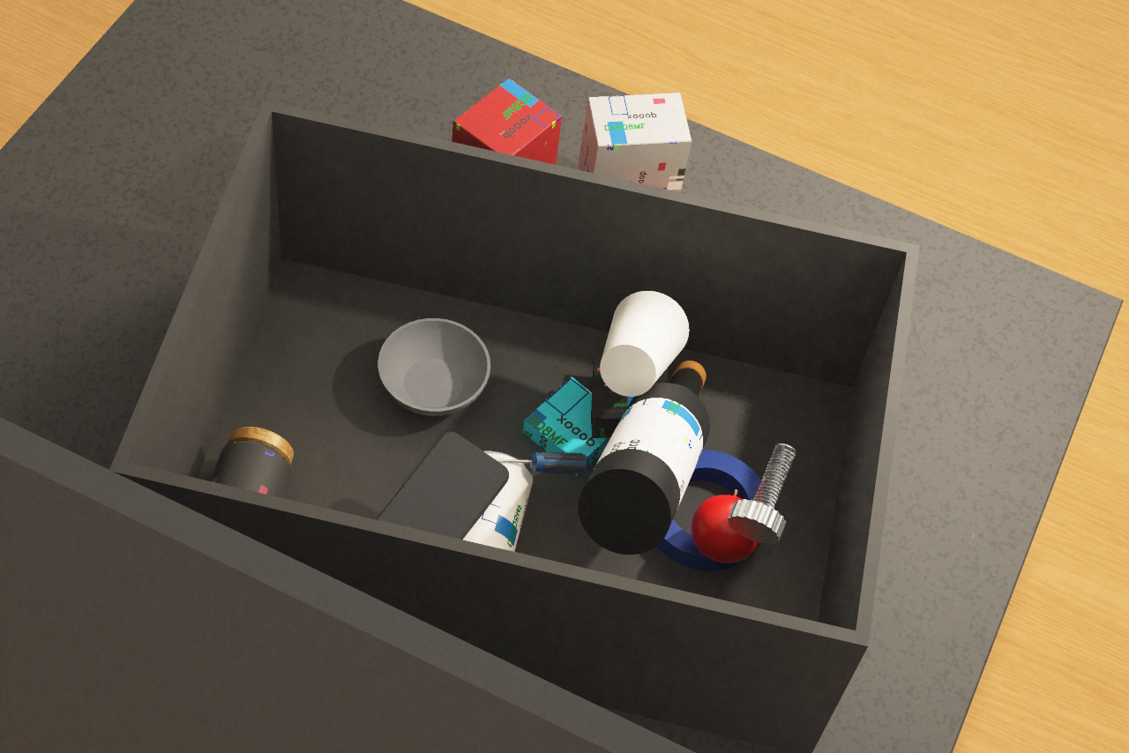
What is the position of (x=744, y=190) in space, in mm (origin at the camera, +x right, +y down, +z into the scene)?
(190, -196, 1917)

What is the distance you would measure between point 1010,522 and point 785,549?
222 mm

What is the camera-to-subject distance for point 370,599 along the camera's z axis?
3.200ft

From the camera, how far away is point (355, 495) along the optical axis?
1670 millimetres

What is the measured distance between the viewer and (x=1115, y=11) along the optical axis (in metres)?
3.201

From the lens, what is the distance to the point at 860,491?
1552 millimetres

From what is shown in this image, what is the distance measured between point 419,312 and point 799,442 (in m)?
0.391

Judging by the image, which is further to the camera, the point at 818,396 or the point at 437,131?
the point at 437,131

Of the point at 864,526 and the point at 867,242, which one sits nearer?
the point at 864,526

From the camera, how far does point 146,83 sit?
75.84 inches

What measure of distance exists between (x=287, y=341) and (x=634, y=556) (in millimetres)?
397

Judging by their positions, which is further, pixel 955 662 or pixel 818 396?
pixel 818 396

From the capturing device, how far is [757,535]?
62.03 inches

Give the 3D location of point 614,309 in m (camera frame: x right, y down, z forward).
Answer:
(0.048, -0.064, 1.765)

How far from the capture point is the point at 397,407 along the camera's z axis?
67.97 inches

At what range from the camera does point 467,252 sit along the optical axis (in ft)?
5.709

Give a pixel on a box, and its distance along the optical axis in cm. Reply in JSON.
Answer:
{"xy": [565, 422], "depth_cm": 170.5}

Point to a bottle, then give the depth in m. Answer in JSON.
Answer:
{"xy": [646, 465], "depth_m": 1.457}

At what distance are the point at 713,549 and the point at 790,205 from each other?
467 mm
